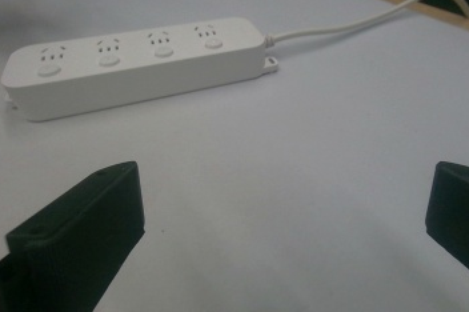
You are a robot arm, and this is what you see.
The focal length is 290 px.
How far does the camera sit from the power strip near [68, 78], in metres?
Roughly 0.208 metres.
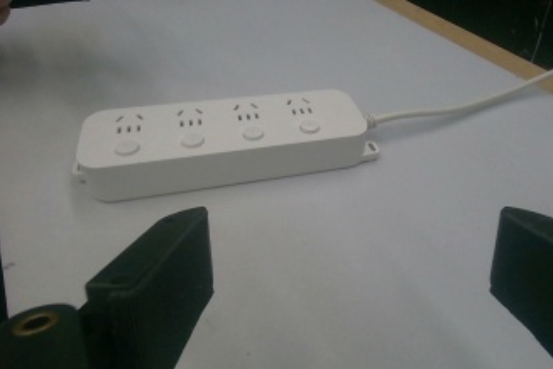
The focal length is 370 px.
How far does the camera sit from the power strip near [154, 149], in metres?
Roughly 0.245 metres.
